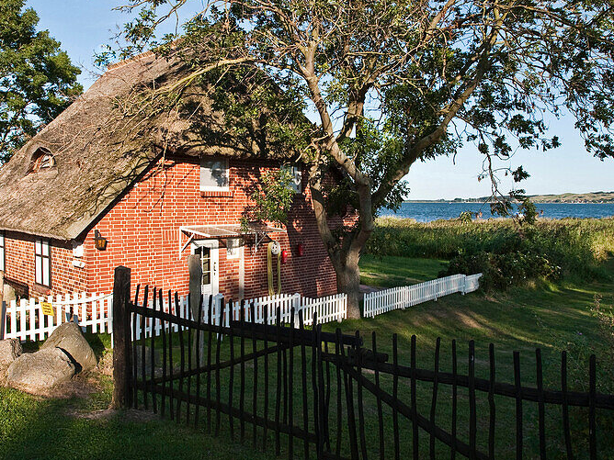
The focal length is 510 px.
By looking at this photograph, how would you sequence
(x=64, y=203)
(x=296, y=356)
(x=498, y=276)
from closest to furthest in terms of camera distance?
(x=296, y=356) → (x=64, y=203) → (x=498, y=276)

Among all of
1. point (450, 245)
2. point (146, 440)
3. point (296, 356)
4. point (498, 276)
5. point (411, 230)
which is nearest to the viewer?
point (146, 440)

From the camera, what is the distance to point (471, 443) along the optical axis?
13.1 feet

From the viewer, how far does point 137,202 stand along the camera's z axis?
1217 cm

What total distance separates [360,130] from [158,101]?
446 cm

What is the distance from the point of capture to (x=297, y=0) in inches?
397

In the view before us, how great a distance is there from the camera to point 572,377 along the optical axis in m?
5.88

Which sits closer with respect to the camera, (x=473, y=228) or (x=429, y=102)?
(x=429, y=102)

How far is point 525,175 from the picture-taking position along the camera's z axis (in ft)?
41.0

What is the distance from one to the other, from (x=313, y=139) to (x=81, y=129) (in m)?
7.37

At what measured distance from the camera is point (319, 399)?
5.12 m

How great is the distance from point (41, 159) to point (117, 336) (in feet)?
38.3

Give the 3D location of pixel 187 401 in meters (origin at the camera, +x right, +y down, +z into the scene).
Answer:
(-1.47, 2.12, 6.34)

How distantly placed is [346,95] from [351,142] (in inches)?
42.2

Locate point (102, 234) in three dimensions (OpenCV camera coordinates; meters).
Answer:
(-4.71, 0.10, 11.64)

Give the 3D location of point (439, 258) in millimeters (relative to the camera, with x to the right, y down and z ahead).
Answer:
(7942, 1676, 30642)

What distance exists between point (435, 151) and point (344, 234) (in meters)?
3.82

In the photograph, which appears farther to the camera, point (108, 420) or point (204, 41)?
point (204, 41)

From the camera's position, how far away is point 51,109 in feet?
88.9

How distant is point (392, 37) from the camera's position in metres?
10.5

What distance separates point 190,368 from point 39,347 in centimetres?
506

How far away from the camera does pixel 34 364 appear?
791 centimetres

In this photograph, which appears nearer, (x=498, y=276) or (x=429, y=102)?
(x=429, y=102)
